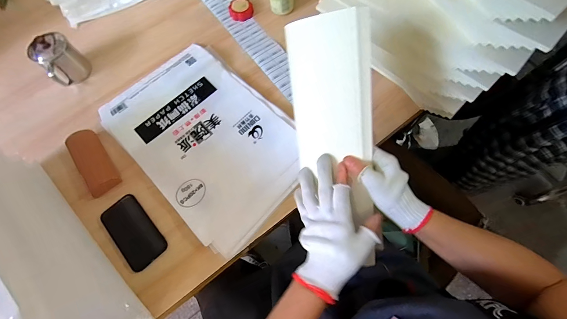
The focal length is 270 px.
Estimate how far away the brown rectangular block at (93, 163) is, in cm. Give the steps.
Endpoints: (76, 131), (108, 191)
Real size ≈ 15.1 cm
Size in the image = √((108 − 76)² + (191 − 131)²) = 68 px
Depth = focal length × real size ÷ size in the image = 270 × 15.1 ÷ 68 = 60.0 cm
